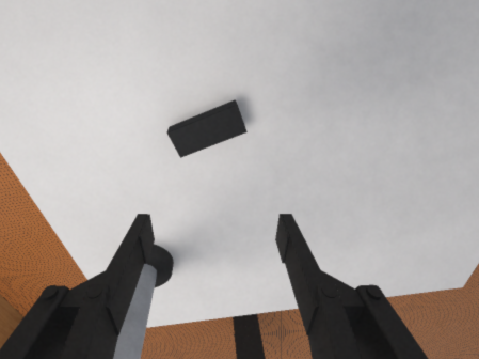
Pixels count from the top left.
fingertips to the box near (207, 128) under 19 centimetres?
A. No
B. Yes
B.
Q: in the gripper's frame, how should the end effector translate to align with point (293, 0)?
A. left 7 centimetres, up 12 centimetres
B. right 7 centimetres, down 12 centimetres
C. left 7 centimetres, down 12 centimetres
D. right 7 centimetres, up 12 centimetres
D.
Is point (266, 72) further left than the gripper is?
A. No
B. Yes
A.
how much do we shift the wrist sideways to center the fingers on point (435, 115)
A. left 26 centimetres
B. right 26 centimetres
B.
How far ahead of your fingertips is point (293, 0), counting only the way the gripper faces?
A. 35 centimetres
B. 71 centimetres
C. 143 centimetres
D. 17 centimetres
D.
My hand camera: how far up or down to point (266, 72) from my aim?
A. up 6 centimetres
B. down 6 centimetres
A.
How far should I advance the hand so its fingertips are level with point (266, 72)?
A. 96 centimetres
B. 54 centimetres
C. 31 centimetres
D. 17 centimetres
D.
